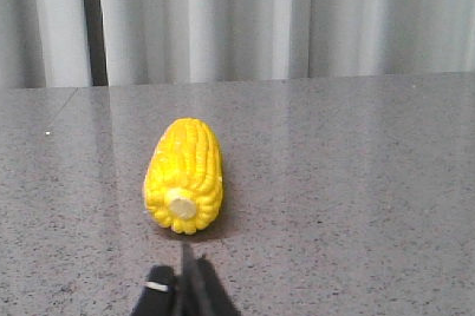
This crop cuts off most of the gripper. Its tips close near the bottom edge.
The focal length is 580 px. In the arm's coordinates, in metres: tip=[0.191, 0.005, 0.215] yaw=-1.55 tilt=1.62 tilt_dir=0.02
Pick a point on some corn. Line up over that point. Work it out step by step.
Corn: at (186, 176)
Where the gripper would land: below the picture
Offset right in the picture ~ -0.003 m
Offset up in the picture ~ 0.231 m
Picture right, in the arm's axes = (cos(yaw), sin(yaw)) = (cos(-1.55), sin(-1.55)) = (0.021, -1.000)
Picture up, in the arm's axes = (-sin(yaw), cos(yaw)) = (1.000, 0.021)
Move = offset right * picture right + offset up * picture up = -0.003 * (0.021, -1.000) + 0.231 * (1.000, 0.021) = (0.231, 0.008) m
New position = tip + move = (0.191, 0.005) + (0.231, 0.008) = (0.422, 0.013) m
Distance to move = sqrt(0.231**2 + 0.008**2) = 0.231 m
Already lined up (within 0.02 m)? 0.231 >= 0.02, so no
